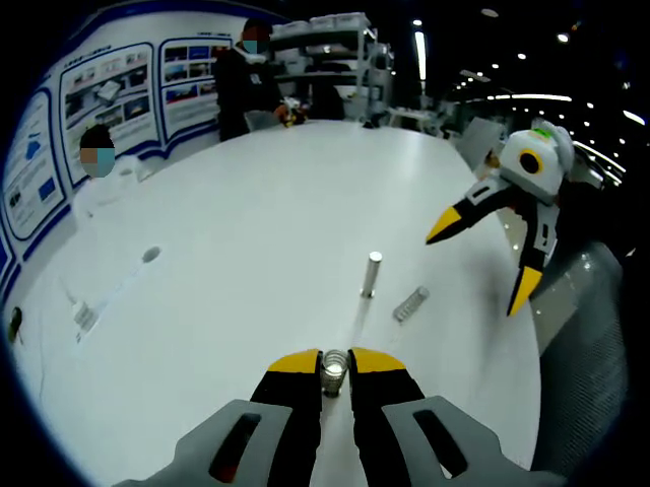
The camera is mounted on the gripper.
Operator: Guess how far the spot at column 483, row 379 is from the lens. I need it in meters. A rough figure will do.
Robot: 0.15 m
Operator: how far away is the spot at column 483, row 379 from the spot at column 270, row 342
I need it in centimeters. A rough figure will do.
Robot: 22 cm
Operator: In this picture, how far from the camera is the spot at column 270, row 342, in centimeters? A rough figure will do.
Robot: 19 cm
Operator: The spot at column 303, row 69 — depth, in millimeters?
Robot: 1762 mm
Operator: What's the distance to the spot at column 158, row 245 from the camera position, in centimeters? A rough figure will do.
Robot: 29 cm
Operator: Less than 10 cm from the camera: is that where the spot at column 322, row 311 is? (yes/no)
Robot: no
